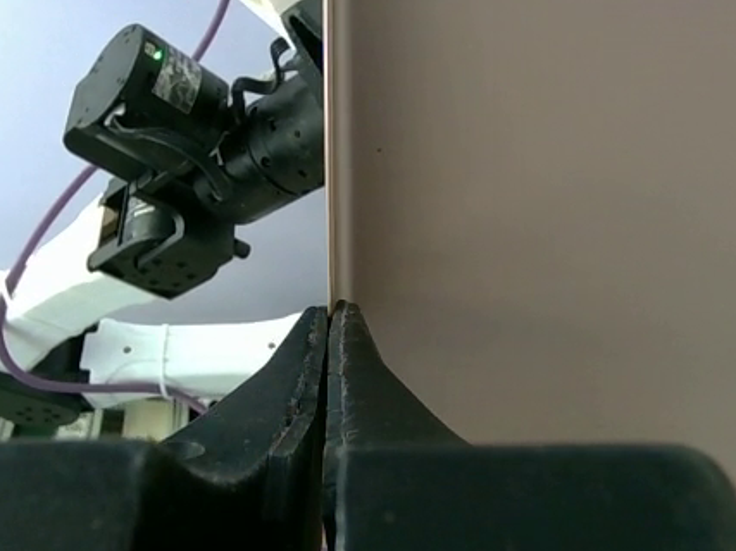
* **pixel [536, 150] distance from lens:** 149 millimetres
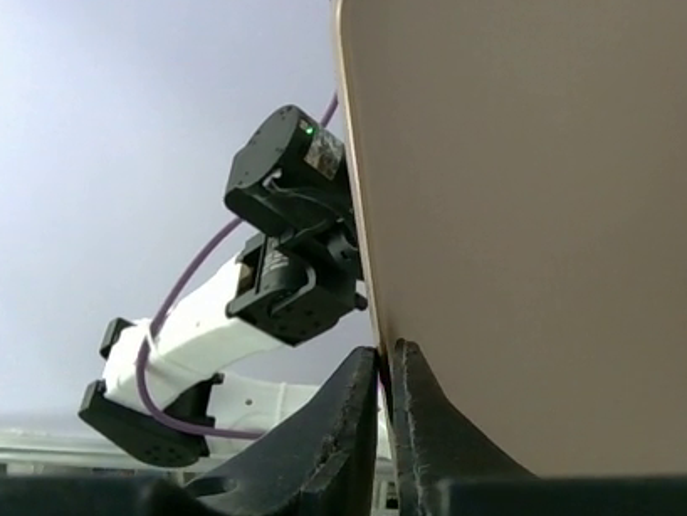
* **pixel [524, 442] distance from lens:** 156 millimetres
